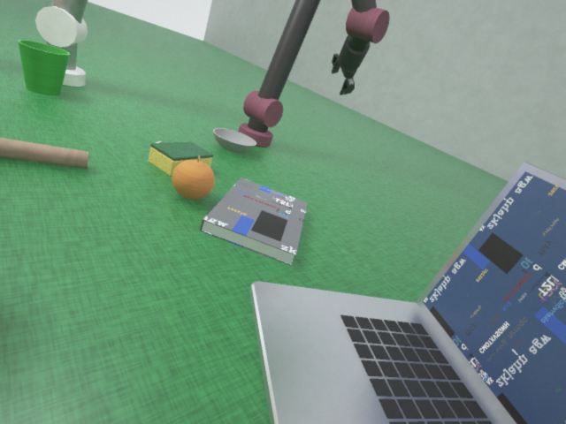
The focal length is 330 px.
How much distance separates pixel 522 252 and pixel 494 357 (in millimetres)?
109

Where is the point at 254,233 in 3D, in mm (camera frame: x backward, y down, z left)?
(-443, 29, 38)

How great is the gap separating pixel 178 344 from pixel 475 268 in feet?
1.063

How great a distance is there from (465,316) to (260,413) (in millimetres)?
254

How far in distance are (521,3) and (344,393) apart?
2.690 m

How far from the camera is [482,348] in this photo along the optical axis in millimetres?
344

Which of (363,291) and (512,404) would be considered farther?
(363,291)

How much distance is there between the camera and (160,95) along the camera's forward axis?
3.350ft

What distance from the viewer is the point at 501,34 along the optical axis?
6.988ft

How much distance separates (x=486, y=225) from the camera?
1.240ft

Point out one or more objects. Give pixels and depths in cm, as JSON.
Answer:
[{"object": "book", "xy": [257, 220], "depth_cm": 47.9}, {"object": "cup", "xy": [42, 66], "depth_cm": 65.8}, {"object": "sponge", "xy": [176, 155], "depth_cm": 55.0}, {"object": "bowl", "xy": [233, 138], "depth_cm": 82.6}]

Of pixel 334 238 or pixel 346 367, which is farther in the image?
pixel 334 238

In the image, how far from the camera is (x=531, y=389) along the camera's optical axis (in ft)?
0.968

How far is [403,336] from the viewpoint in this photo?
36.5 cm

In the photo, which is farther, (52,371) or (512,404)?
(512,404)

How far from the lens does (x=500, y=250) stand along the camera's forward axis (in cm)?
35.5

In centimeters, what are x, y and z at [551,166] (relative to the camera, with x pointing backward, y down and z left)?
(-197.1, -27.0, -159.4)

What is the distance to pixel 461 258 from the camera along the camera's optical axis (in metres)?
0.396
